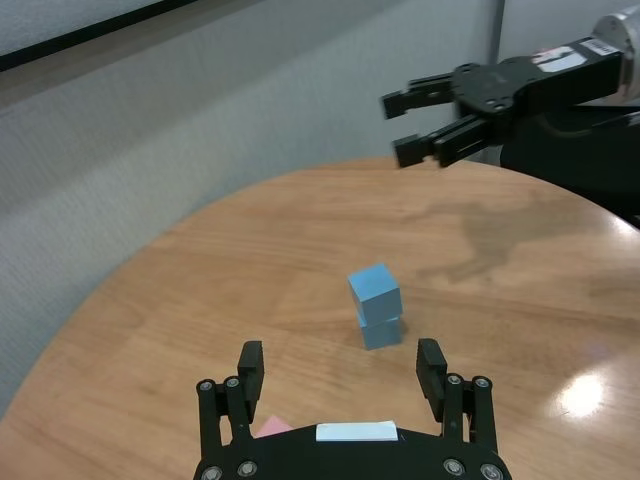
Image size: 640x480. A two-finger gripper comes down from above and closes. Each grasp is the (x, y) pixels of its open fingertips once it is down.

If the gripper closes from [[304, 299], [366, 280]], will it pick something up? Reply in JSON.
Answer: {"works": false, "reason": "misses"}

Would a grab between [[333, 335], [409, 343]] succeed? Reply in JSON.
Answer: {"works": false, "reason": "slips"}

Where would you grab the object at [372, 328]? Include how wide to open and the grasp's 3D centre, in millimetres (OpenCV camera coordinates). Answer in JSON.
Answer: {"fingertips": [[344, 318], [411, 298]], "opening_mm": 55, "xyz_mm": [49, 51, 309]}

